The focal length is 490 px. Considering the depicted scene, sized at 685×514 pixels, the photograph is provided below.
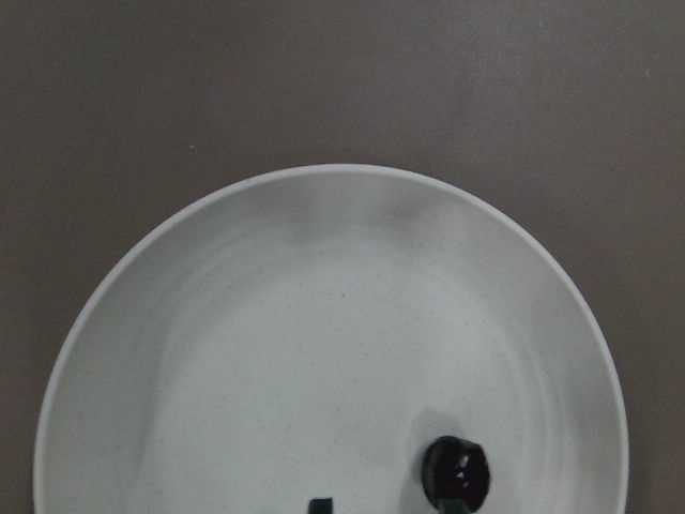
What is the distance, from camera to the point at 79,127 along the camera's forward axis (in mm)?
192

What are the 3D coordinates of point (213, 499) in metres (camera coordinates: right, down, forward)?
(-0.048, 0.089, 0.181)

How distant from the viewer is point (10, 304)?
185 mm

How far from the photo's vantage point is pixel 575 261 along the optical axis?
0.676ft

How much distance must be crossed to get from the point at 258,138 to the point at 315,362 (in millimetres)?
91

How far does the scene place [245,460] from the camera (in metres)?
0.18

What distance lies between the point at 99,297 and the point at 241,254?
0.161ft

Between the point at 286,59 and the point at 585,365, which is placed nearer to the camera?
the point at 585,365

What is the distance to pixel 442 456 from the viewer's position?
6.99 inches

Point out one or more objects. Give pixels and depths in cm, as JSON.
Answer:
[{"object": "cherry", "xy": [458, 471], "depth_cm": 17.3}, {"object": "plate", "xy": [321, 267], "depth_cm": 19.1}]

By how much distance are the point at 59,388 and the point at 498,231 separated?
0.16 metres

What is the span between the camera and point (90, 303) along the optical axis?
0.16 m

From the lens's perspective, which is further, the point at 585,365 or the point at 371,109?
the point at 371,109

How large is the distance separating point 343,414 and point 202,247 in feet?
0.27

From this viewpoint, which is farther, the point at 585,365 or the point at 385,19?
the point at 385,19

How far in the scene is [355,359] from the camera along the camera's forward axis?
0.19m

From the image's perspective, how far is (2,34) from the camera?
19.3 centimetres

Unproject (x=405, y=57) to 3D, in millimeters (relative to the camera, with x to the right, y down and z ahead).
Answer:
(26, -83, 207)
